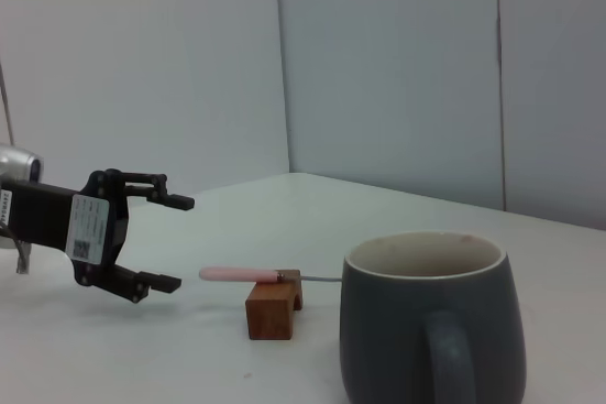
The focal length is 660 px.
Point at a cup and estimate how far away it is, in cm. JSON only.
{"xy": [433, 346], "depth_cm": 28.6}
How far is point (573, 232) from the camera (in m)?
0.643
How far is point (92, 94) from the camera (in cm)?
87.6
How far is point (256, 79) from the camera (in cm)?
100.5
